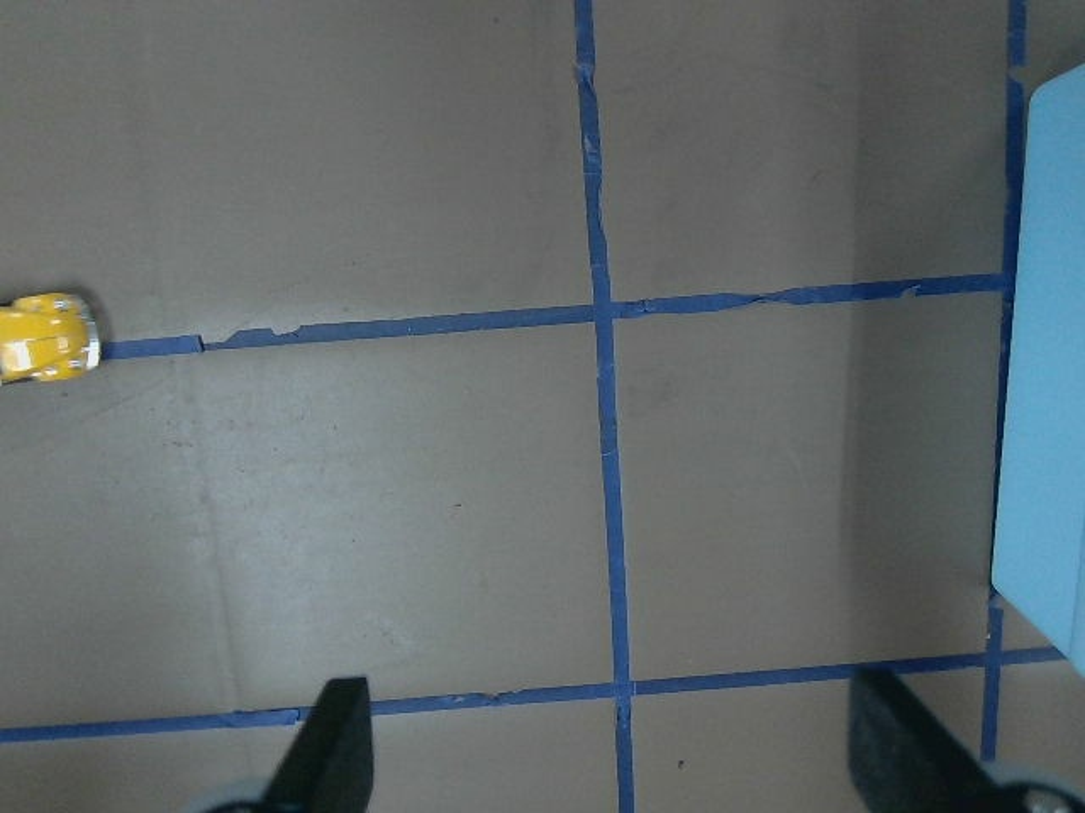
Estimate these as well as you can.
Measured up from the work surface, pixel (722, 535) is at 0cm.
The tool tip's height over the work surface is 31cm.
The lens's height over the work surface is 45cm.
